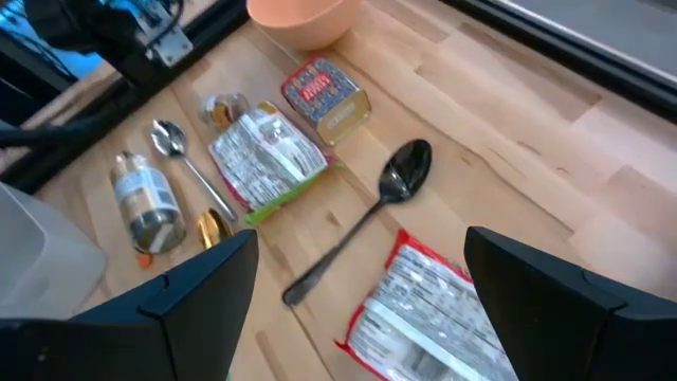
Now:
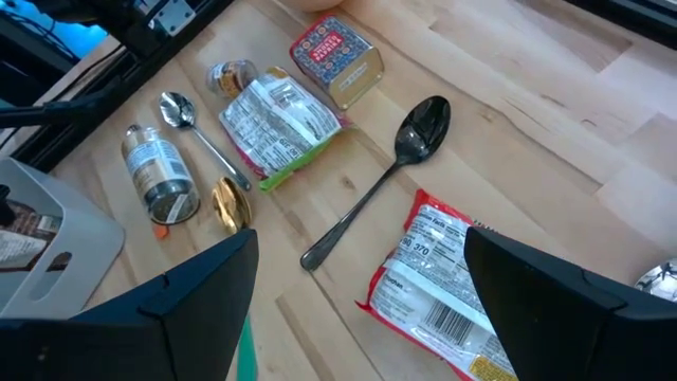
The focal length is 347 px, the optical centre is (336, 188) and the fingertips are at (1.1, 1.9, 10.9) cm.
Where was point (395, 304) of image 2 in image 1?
[373, 344]
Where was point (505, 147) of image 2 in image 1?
[483, 190]
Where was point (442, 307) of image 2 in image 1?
[419, 350]
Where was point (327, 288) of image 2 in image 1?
[307, 325]
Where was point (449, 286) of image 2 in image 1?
[426, 329]
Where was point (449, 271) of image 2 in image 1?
[426, 314]
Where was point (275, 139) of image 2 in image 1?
[262, 173]
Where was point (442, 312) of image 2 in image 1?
[418, 355]
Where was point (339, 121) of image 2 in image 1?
[325, 158]
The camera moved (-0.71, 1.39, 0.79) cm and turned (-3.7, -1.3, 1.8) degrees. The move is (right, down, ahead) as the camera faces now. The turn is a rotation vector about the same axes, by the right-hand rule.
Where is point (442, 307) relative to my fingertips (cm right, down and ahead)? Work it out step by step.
Match in image 1: (419, 350)
Lens distortion: small
Without the rotation = (419, 350) rotated by (3.7, 1.3, -1.8) degrees = (430, 322)
Shift in y = 322 - 307 = 15 px
Pixels from centre = 322 - 188 = 134 px
Depth = (focal length * move down - pixels from centre * move ahead) / shift = (347 * 1.39 - 134 * 0.79) / 15 = (482.33 - 105.86) / 15 = 376.47 / 15 = 25.1 cm
Right of the camera = (x - centre x) * depth / focal length = (442 - 336) * 25.1 / 347 = 7.7 cm
Down from the camera = (y - centre y) * depth / focal length = (307 - 188) * 25.1 / 347 = 8.6 cm
From the fingertips = (right, down, depth) - fingertips = (7.7, 8.6, 25.1) - (1.1, 1.9, 10.9) = (6.6, 6.7, 14.2) cm
Would the fingertips close on that exact spot? no
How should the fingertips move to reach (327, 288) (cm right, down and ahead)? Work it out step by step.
Match in image 1: (307, 325)
Lens distortion: small, but there's too little parallax to triangulate reliably
Depth by eye ≈ 31.5 cm
Right of the camera = (x - centre x) * depth / focal length = (327 - 336) * 31.5 / 347 = -0.8 cm
Down from the camera = (y - centre y) * depth / focal length = (288 - 188) * 31.5 / 347 = 9.1 cm
From the fingertips = (right, down, depth) - fingertips = (-0.8, 9.1, 31.5) - (1.1, 1.9, 10.9) = (-1.9, 7.2, 20.6) cm
Would the fingertips close on that exact spot? no
